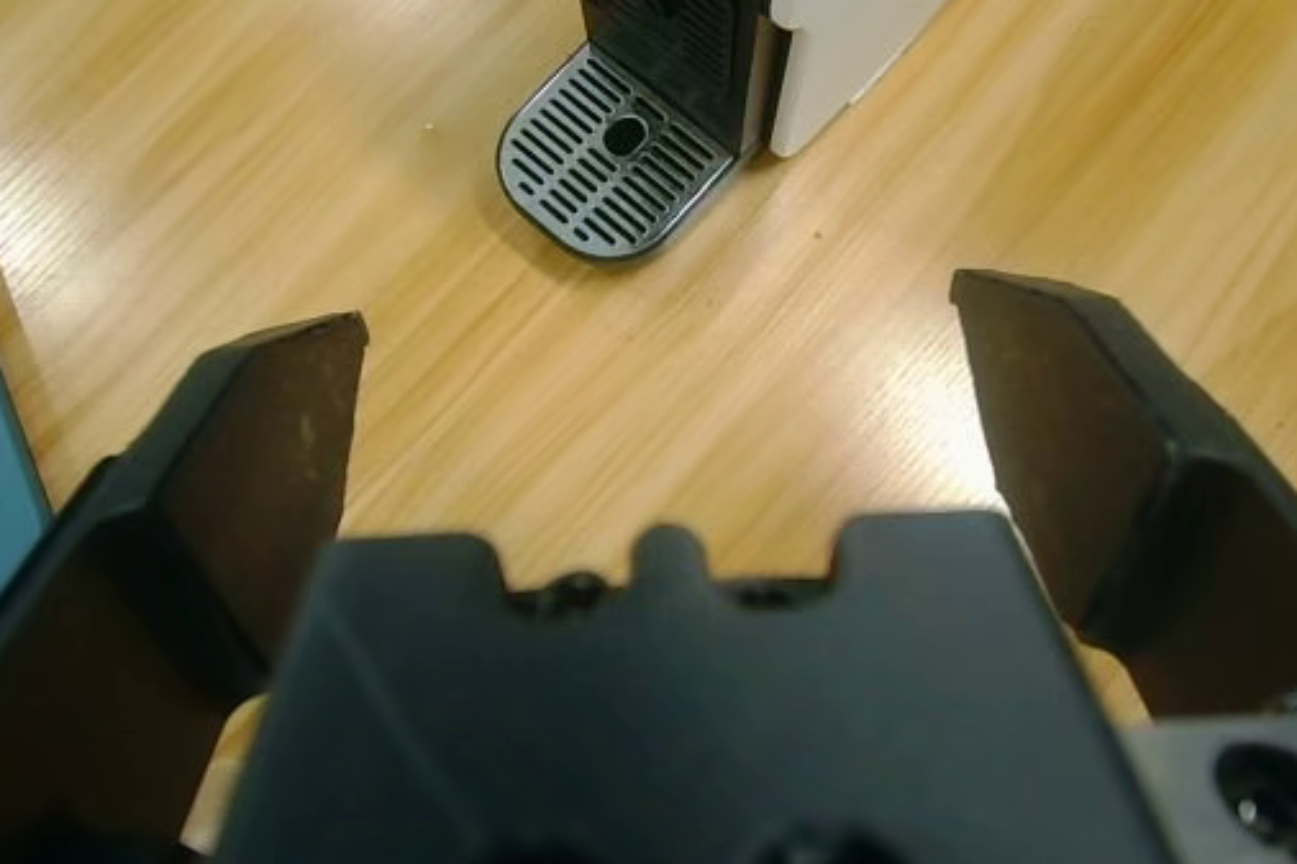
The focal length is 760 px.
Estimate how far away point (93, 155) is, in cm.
34.8
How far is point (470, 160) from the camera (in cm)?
34.2
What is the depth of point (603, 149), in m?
0.314
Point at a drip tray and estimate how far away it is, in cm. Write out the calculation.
Pixel: (601, 162)
Edges: (530, 102), (678, 225)
Span in pixels = sqrt((678 - 530)^2 + (225 - 102)^2) = 192 px
True span: about 8.3 cm
Depth = focal length * true span / span in pixels = 760 * 8.3 / 192 = 32.9 cm
